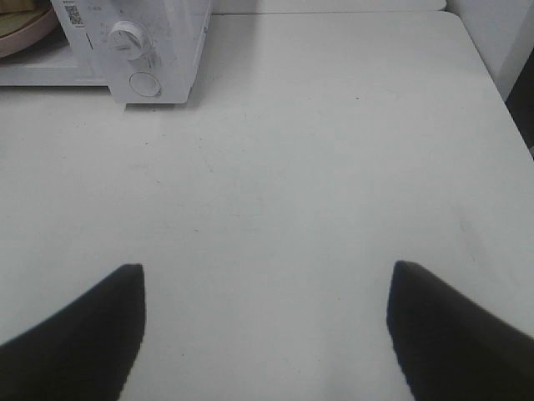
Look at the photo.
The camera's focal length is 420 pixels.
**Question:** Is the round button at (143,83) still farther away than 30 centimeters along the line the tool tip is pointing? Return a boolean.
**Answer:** True

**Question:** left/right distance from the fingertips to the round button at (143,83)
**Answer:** 13.9 centimeters left.

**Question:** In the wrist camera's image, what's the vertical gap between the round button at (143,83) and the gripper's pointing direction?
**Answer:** 0.5 centimeters up.

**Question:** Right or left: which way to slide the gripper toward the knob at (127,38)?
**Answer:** Left.

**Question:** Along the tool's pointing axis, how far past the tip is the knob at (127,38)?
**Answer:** About 36.5 centimeters.

